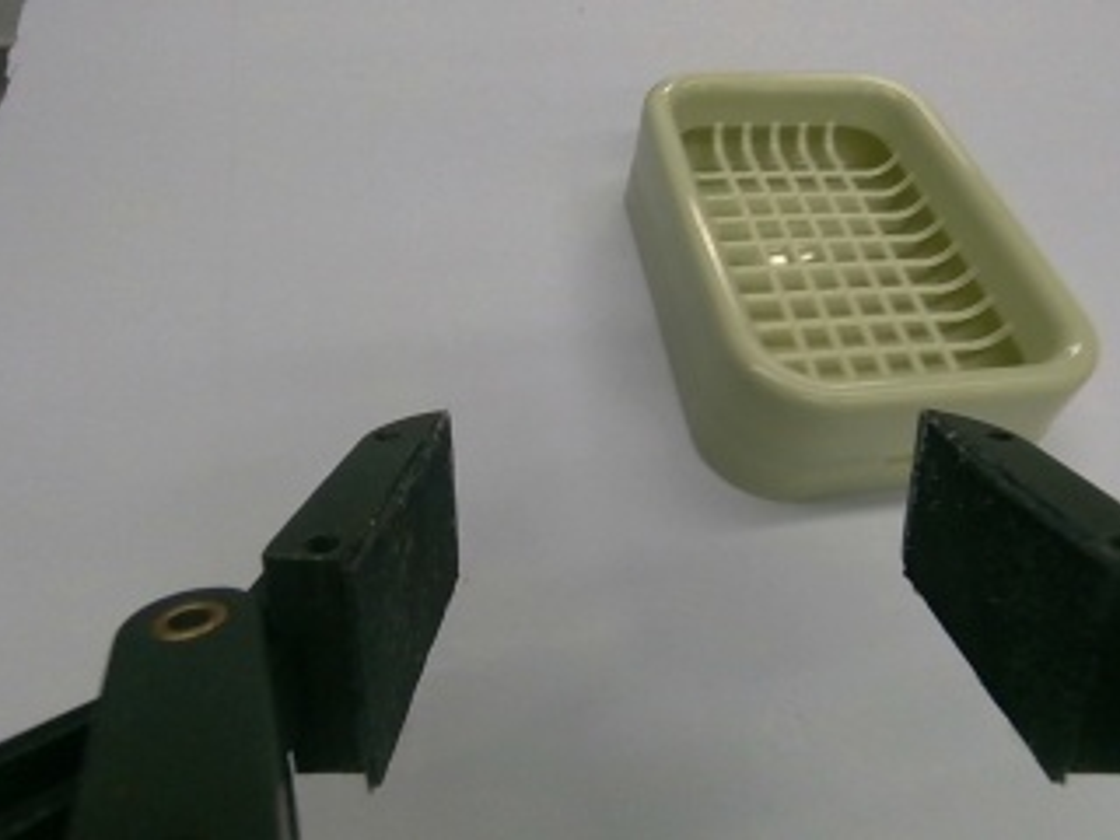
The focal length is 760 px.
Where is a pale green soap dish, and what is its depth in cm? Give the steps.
Pixel: (862, 299)
Opposite edges: (658, 317), (1011, 217)
Span in pixels = √((1011 - 658)² + (317 - 217)²) = 367 px
Actual span ≈ 9.0 cm
Distance = focal length × actual span / span in pixels = 760 × 9.0 / 367 = 18.6 cm
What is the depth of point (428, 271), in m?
0.204
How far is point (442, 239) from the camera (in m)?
0.212
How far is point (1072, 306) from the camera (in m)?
0.168
